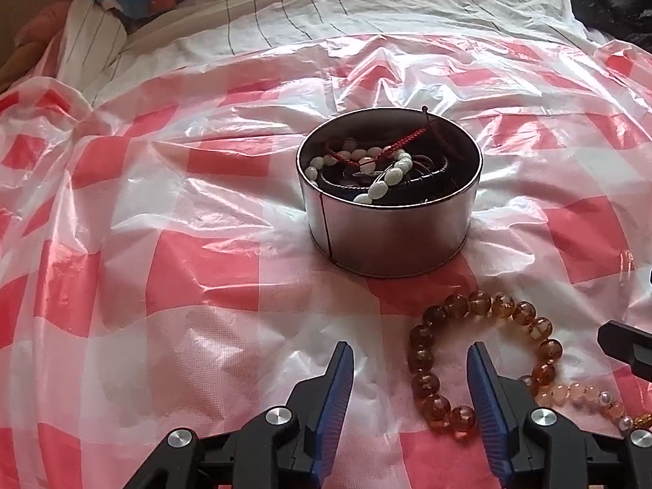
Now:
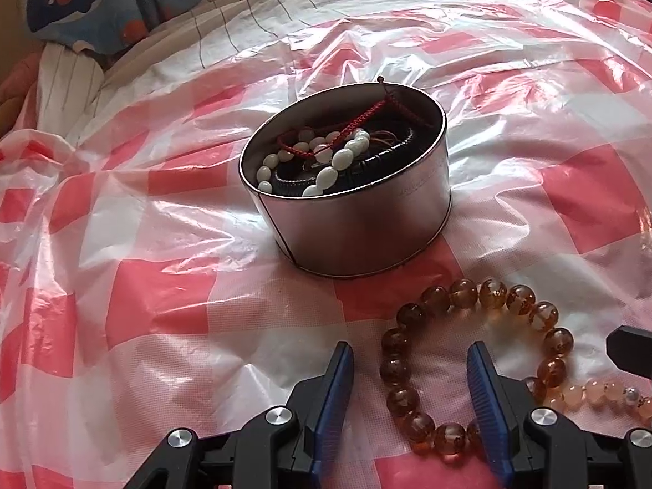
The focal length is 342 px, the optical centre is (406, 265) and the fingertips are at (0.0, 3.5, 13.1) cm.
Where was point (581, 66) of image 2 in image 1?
[590, 120]
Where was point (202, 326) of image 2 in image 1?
[252, 304]
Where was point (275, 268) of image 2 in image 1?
[313, 260]
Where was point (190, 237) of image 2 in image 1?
[230, 219]
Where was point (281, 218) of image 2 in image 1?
[333, 218]
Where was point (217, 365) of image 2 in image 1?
[263, 341]
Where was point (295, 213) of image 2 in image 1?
[347, 216]
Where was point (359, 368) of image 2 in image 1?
[389, 357]
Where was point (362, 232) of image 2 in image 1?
[401, 241]
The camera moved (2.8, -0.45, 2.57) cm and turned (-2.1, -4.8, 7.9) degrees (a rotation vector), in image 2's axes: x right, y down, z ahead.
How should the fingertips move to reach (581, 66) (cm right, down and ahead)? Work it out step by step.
Match in image 1: (590, 120)
Lens distortion: too large to triangulate
Estimated depth ≈ 22.0 cm
Right of the camera ≈ 14.5 cm
Down from the camera ≈ -16.5 cm
Offset = (right, down, depth) - fingertips = (14.5, -16.5, 22.0) - (0.0, 3.5, 13.1) = (14.5, -20.0, 8.9) cm
If I closed now, would that point be between the fingertips? no
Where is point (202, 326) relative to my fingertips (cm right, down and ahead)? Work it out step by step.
Match in image 1: (252, 304)
Lens distortion: too large to triangulate
Estimated depth ≈ 11.7 cm
Right of the camera ≈ -8.1 cm
Down from the camera ≈ 2.4 cm
Offset = (right, down, depth) - fingertips = (-8.1, 2.4, 11.7) - (0.0, 3.5, 13.1) = (-8.1, -1.1, -1.4) cm
If I closed now, would that point be between the fingertips? no
